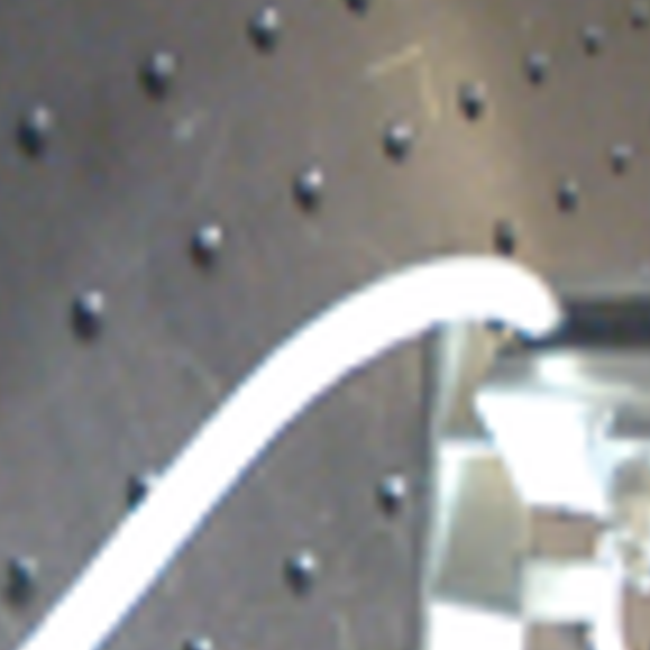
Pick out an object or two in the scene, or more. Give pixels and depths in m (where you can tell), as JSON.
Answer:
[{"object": "clip", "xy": [508, 599], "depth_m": 0.192}, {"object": "cable", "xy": [251, 453]}]

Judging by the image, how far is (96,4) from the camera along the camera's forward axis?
0.171 m

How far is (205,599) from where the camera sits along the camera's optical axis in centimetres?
17.7

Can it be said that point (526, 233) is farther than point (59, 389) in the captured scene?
Yes

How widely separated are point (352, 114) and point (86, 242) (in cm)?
6.4

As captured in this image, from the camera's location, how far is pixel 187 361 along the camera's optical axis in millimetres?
178

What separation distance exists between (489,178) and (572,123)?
3.5 centimetres

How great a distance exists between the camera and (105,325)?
16.8 cm

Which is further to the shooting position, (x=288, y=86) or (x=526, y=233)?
(x=526, y=233)

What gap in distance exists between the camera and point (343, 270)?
0.200 m

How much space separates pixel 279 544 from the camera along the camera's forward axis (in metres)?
0.187

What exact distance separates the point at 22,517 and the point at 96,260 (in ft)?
0.118

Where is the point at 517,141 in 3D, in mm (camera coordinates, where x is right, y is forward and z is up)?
(47, 234, 34)

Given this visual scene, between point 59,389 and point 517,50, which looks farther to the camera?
point 517,50

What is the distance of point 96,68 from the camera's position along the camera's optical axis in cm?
17.0

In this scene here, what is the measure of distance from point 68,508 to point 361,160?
3.29 inches

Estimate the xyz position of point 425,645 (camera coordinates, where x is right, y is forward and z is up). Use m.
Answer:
(0.022, 0.206, -0.052)

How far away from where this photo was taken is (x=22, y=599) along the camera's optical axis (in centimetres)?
15.6
